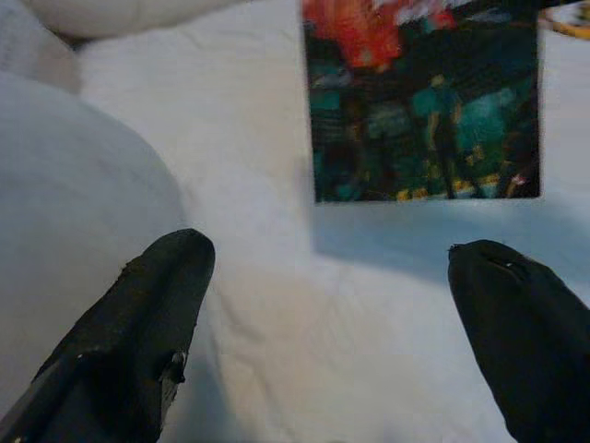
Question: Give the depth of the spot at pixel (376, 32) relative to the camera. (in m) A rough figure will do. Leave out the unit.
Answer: 0.24

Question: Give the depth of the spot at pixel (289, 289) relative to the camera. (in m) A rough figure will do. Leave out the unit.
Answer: 0.30

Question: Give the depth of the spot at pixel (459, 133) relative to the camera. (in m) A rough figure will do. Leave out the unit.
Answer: 0.22

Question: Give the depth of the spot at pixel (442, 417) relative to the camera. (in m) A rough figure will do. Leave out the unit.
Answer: 0.23

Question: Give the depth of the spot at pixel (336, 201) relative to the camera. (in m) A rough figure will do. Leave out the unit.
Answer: 0.27

